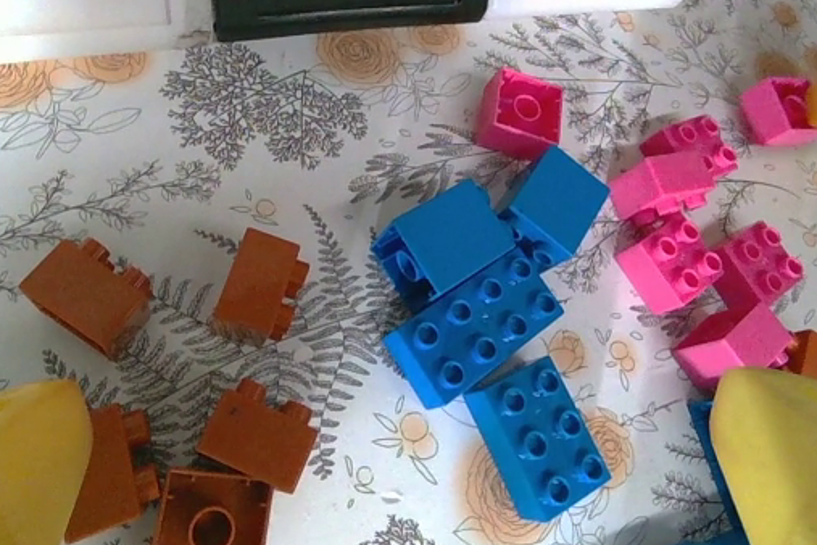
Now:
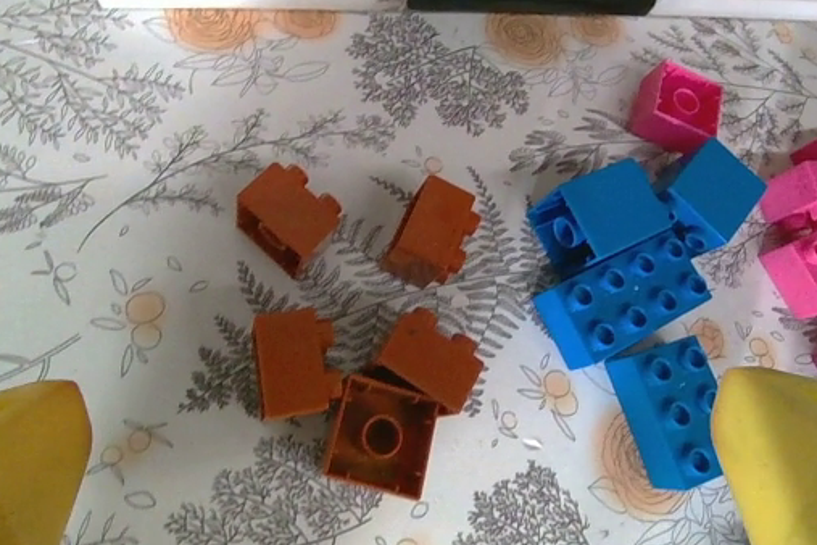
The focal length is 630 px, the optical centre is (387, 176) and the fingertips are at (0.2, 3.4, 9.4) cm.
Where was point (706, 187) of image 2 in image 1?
[548, 200]
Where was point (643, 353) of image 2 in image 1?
[498, 383]
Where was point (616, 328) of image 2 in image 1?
[464, 363]
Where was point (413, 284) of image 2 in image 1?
[249, 344]
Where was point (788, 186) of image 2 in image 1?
[635, 182]
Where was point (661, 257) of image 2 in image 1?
[508, 279]
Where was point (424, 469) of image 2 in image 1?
out of view
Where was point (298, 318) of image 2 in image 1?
[103, 416]
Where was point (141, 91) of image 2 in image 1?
out of view
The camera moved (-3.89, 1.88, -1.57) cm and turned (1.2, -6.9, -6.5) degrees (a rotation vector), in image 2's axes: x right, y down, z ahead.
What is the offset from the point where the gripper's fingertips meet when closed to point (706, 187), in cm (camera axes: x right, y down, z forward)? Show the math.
Same point in image 1: (548, 200)
Lens distortion: small
Without the rotation = (548, 200) rotated by (-1.2, 6.9, 6.5) degrees = (627, 238)
Shift in x = 627 − 706 = -79 px
Pixels from centre = 627 − 387 = 240 px
Depth = (focal length × move right − pixels from centre × move ahead) ÷ shift = (630 × (-3.89) − 240 × (-1.57)) ÷ (-79) = (-2450.7 − (-376.8)) ÷ (-79) = -2073.9 ÷ (-79) = 26.3 cm
Right of the camera = (x − centre x) × depth ÷ focal length = (706 − 387) × 26.3 ÷ 630 = 13.3 cm
Down from the camera = (y − centre y) × depth ÷ focal length = (187 − 176) × 26.3 ÷ 630 = 0.5 cm
Offset = (right, down, depth) − fingertips = (13.3, 0.5, 26.3) − (0.2, 3.4, 9.4) = (13.1, -2.9, 16.9) cm
Is that point where the fingertips would close? no
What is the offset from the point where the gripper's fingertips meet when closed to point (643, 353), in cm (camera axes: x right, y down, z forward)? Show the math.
Same point in image 1: (498, 383)
Lens distortion: small
Without the rotation = (498, 383) rotated by (-1.2, 6.9, 6.5) degrees = (553, 420)
Shift in x = 553 − 643 = -90 px
Pixels from centre = 553 − 387 = 166 px
Depth = (focal length × move right − pixels from centre × move ahead) ÷ shift = (630 × (-3.89) − 166 × (-1.57)) ÷ (-90) = (-2450.7 − (-260.62)) ÷ (-90) = -2190.08 ÷ (-90) = 24.3 cm
Right of the camera = (x − centre x) × depth ÷ focal length = (643 − 387) × 24.3 ÷ 630 = 9.9 cm
Down from the camera = (y − centre y) × depth ÷ focal length = (353 − 176) × 24.3 ÷ 630 = 6.8 cm
Offset = (right, down, depth) − fingertips = (9.9, 6.8, 24.3) − (0.2, 3.4, 9.4) = (9.7, 3.4, 14.9) cm
Is that point where the fingertips would close? no
